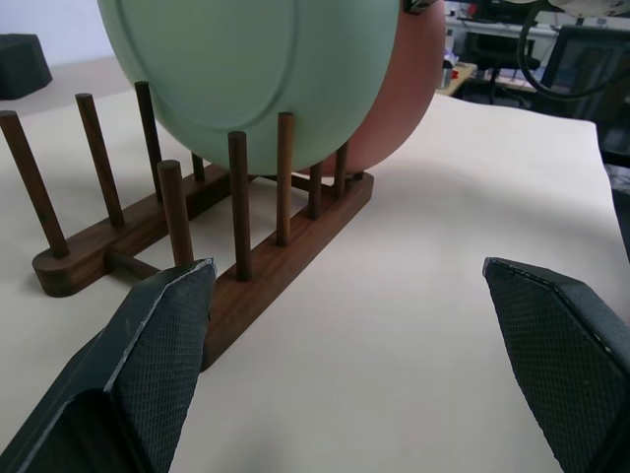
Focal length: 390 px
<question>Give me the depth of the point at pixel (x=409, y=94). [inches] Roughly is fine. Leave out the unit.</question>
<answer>10</answer>
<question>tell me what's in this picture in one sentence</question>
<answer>a green plate and a pink dish stand in a dark wooden rack on a white table, with black gripper fingers in the foreground and some office stuff in the back.</answer>
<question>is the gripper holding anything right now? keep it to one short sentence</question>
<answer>no, the gripper is open with nothing between its fingers.</answer>
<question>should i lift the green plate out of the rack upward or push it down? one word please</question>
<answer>upward</answer>
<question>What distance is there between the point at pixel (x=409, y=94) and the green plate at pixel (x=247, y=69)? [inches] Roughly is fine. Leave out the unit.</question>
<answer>4</answer>
